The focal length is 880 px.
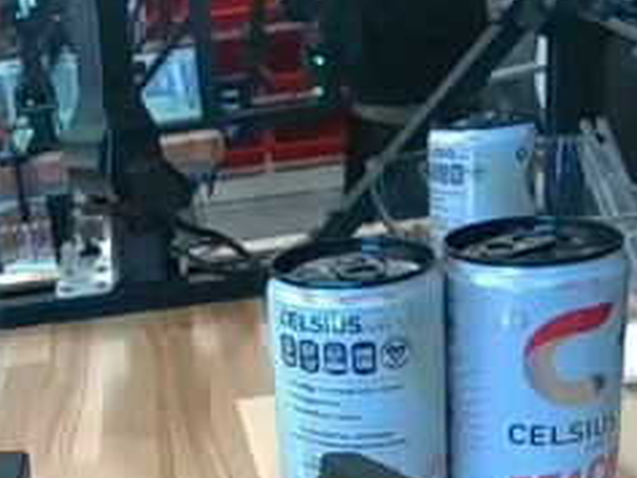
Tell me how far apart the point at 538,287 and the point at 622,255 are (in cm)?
2.8

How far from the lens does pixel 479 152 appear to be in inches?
20.18

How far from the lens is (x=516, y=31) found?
2.497 feet

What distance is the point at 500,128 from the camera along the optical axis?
0.513 metres

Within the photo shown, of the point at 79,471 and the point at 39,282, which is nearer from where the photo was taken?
the point at 79,471

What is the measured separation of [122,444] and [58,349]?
19.1cm

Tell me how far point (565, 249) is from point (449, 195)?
9.25 inches

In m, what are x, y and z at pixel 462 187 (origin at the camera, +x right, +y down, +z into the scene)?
(0.075, -0.027, 0.519)

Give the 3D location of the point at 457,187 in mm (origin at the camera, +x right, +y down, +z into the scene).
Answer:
(73, -27, 521)

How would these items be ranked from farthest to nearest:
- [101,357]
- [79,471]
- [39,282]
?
1. [39,282]
2. [101,357]
3. [79,471]

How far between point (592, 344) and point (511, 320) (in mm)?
25

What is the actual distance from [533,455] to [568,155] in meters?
0.507

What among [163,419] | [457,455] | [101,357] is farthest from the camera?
[101,357]

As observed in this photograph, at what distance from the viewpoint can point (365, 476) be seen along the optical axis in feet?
0.323

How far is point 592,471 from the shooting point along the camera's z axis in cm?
30.3

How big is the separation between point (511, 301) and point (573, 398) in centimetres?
3.7

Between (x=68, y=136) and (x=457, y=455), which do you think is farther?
(x=68, y=136)

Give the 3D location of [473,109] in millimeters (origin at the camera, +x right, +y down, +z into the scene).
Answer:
(123, -106, 801)

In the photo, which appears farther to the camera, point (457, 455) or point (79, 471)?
point (79, 471)

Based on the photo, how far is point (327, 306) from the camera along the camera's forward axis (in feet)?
0.904

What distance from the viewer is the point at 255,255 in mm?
814

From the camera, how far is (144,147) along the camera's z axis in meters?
0.715

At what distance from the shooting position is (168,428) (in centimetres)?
53.5
